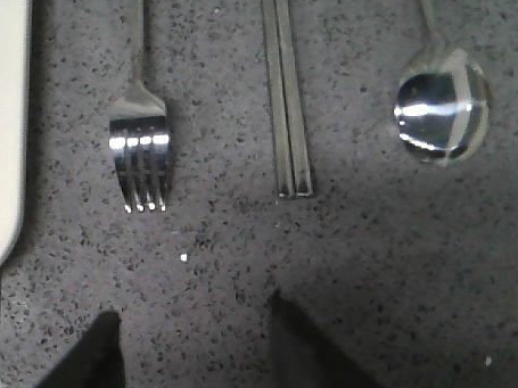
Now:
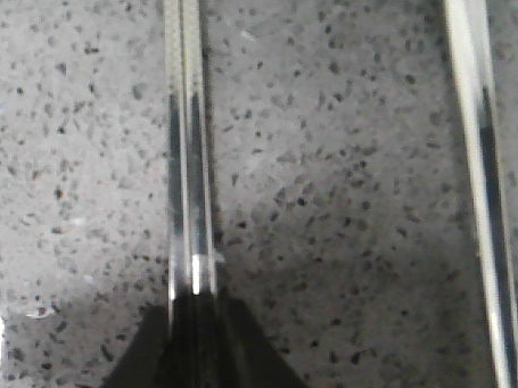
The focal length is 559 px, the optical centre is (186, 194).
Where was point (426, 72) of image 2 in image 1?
out of view
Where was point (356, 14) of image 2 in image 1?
out of view
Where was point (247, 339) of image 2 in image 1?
on the gripper
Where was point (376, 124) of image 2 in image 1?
out of view
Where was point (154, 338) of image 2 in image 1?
on the gripper
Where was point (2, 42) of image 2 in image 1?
out of view
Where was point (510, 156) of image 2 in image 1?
out of view
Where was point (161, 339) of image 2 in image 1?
on the gripper
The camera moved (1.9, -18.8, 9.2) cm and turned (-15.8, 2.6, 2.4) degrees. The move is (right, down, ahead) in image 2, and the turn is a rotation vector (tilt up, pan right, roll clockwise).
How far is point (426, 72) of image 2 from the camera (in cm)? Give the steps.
Match in image 1: out of view, so can't triangulate
Estimated depth ≈ 12.2 cm
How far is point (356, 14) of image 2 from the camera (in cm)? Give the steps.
Match in image 1: out of view, so can't triangulate
Estimated depth ≈ 12.2 cm
